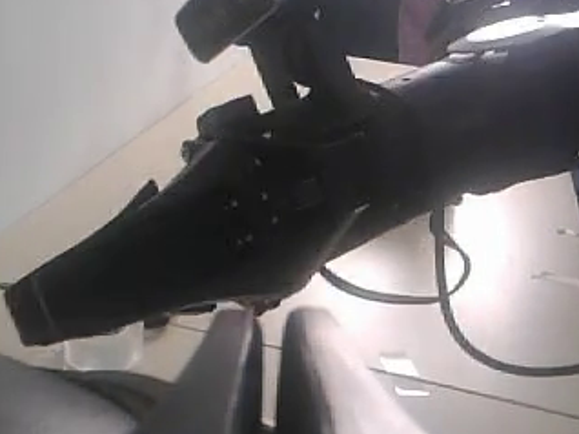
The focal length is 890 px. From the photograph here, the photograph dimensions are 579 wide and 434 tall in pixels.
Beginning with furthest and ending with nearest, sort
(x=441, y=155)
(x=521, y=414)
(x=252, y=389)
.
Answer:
(x=521, y=414) → (x=441, y=155) → (x=252, y=389)

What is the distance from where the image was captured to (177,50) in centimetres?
135.6

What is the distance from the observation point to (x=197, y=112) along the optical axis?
140.1 centimetres

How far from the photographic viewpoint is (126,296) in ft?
1.151

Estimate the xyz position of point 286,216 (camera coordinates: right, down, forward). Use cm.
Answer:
(-0.1, 0.0, 35.7)

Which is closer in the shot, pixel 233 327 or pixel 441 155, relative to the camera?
pixel 233 327

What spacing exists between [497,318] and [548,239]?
22.0cm

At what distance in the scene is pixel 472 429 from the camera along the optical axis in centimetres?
75.2

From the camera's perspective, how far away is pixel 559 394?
0.805 meters

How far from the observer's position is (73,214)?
41.32 inches

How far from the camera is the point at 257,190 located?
354mm

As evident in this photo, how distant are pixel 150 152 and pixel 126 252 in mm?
918

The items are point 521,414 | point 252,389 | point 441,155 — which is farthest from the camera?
point 521,414

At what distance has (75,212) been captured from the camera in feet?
3.462

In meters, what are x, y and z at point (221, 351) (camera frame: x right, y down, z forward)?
(-0.008, 0.015, 0.102)

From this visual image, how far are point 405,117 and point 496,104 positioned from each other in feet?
0.127

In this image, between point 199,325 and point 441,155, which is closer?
point 441,155

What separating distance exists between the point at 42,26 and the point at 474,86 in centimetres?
67.9

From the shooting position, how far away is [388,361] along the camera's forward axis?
831mm

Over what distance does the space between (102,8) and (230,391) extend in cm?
104.4

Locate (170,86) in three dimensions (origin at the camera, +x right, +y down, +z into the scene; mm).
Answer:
(-183, -200, 1365)

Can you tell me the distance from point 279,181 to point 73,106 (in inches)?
29.96
